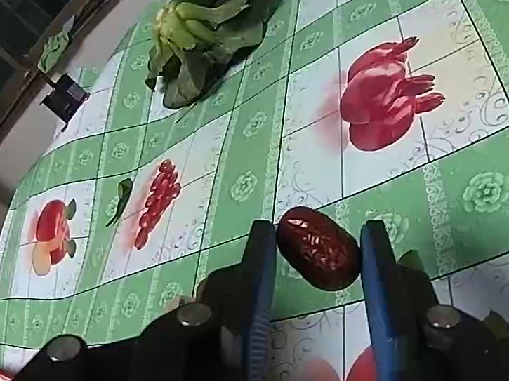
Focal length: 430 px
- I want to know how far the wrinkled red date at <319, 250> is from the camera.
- 4.5 inches.
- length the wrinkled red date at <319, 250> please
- 1.1 inches.
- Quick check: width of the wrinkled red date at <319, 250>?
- 0.7 inches.
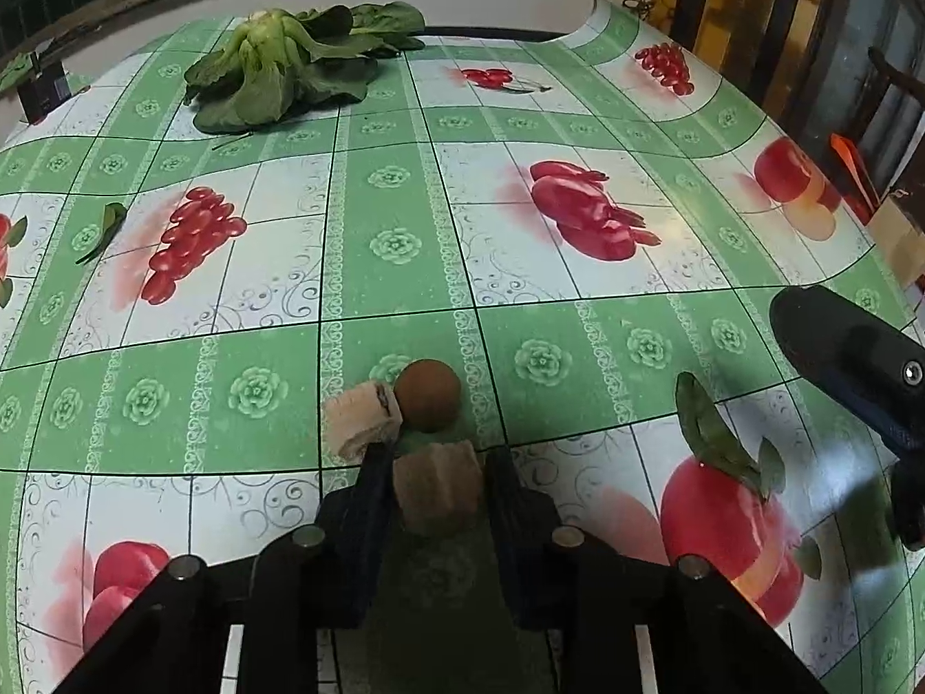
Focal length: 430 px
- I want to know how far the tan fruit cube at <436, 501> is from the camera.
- 4.1 inches.
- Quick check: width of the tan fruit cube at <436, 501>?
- 0.9 inches.
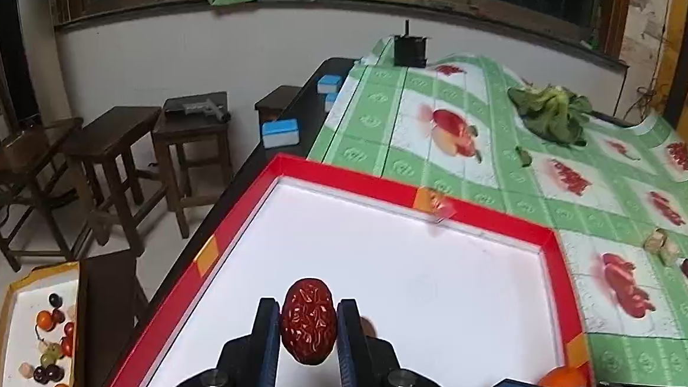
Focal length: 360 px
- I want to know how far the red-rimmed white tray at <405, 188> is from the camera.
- 11.4 inches.
